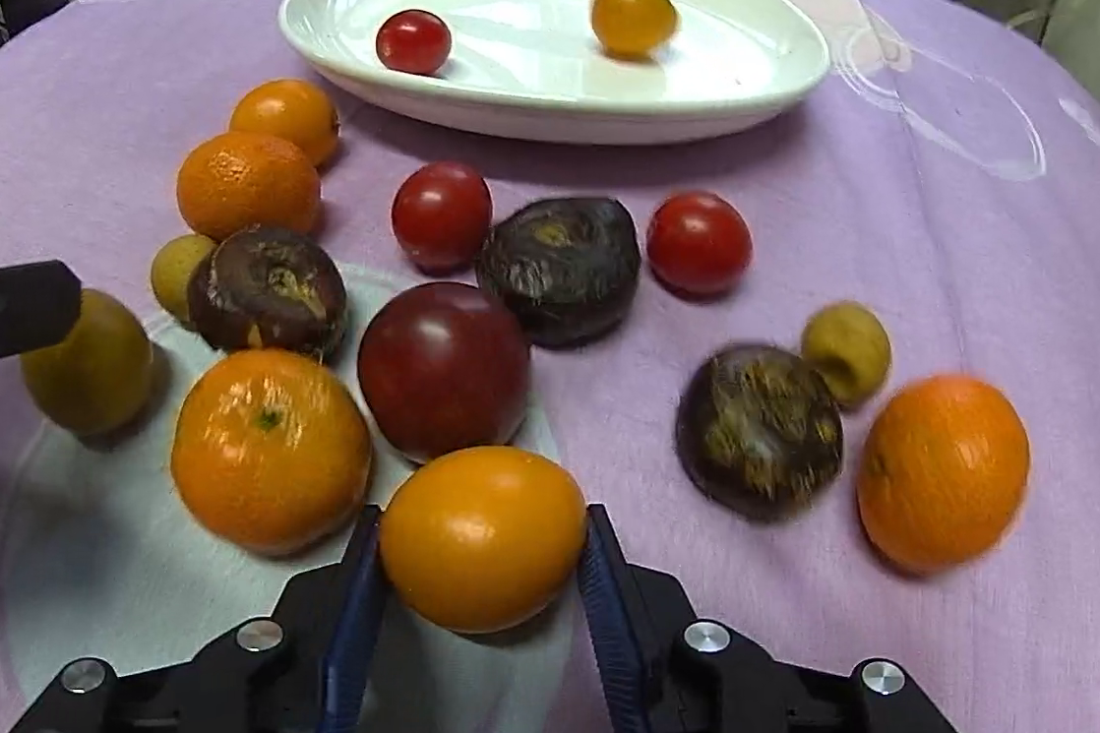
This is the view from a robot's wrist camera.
farther from camera (the white oval plate @ 532,118 vs the smooth orange fruit @ 483,536): the white oval plate
the smooth orange fruit @ 483,536 / the white oval plate @ 532,118 distance: 13.0 centimetres
gripper opening for the smooth orange fruit @ 483,536: 3.7 centimetres
